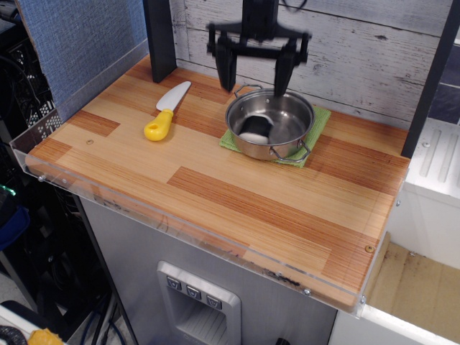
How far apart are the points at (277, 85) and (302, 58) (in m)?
0.036
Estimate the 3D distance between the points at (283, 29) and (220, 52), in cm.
6.6
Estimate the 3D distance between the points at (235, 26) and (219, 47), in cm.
2.5
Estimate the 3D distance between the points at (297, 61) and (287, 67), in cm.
1.4
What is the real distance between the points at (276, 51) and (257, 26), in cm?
3.4
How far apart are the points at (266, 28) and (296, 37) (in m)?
0.030
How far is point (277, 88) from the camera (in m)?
0.443
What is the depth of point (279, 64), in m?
0.423
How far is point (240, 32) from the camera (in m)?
0.416
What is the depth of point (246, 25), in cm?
40.9
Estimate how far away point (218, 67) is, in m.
0.440
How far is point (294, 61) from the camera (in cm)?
42.9
